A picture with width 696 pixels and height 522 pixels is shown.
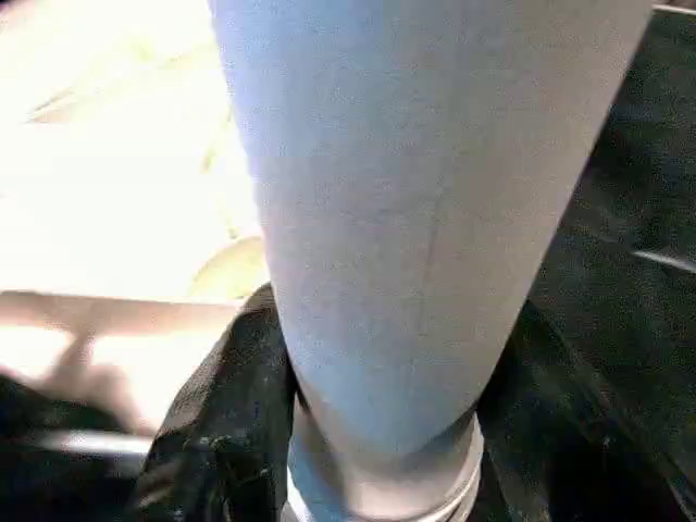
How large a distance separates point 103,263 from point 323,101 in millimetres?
213

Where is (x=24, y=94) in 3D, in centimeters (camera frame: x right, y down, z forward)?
(-22.6, -12.2, 30.0)

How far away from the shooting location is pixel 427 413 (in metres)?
0.077

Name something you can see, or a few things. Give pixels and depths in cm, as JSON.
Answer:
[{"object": "threaded collar", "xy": [382, 494], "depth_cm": 9.5}]

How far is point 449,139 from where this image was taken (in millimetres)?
42

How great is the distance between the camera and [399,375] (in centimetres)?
6.8

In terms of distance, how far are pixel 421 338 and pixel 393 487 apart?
4.8 centimetres

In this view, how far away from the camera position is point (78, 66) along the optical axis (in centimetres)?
32.0

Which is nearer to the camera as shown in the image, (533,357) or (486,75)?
(486,75)

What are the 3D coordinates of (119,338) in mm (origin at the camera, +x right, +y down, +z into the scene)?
(-100, 32, 189)

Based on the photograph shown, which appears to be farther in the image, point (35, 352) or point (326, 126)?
point (35, 352)

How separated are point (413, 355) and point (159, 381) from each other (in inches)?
5.74

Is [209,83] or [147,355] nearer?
[147,355]

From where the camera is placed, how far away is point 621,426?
2.40 inches

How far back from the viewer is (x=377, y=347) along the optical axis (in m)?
0.064

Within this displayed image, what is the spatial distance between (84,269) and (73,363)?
55mm

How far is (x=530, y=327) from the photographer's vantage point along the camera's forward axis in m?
0.080

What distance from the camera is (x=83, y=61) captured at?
325 millimetres
